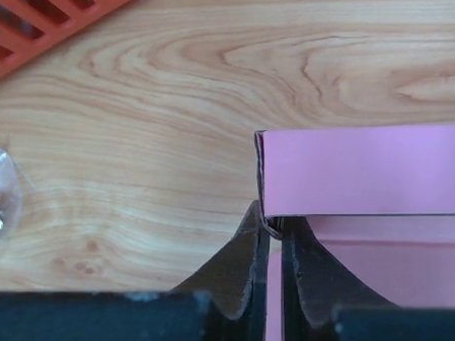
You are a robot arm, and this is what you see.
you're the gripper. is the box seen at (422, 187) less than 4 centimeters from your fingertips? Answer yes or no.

No.

